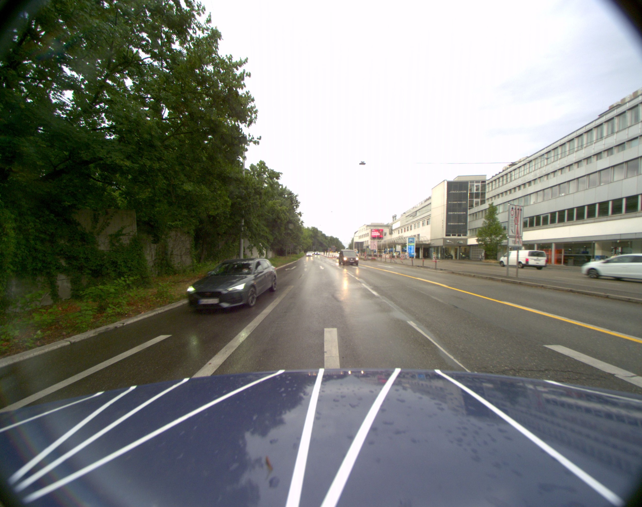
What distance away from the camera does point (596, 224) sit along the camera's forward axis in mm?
24645

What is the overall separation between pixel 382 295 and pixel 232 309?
515 cm

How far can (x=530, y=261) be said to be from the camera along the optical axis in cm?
2228

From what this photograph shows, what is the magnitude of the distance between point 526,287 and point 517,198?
39.0 meters

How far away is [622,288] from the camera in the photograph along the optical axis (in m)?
10.1

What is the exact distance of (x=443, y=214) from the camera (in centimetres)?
5439

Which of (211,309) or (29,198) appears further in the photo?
(29,198)

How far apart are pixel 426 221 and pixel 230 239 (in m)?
61.9

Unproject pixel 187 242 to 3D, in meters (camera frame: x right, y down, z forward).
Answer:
(-8.05, -0.77, 13.44)

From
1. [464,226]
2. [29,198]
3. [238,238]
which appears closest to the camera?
[29,198]

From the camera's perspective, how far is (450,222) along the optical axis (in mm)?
53769

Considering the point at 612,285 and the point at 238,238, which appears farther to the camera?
the point at 238,238

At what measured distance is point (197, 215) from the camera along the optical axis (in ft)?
28.5

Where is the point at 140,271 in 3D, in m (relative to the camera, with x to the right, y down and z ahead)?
(-7.09, 0.63, 8.81)

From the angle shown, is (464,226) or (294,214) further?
(464,226)

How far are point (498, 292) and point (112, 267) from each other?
14.3m

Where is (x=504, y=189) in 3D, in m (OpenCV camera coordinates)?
(37.69, -13.67, 46.59)

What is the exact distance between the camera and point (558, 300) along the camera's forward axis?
23.4ft

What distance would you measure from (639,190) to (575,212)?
21.8 feet

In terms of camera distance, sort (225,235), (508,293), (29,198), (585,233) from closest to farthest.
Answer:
(29,198) < (508,293) < (225,235) < (585,233)

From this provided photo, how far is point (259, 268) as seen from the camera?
27.4ft

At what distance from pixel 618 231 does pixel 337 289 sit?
31.7 meters

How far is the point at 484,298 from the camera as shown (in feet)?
25.1
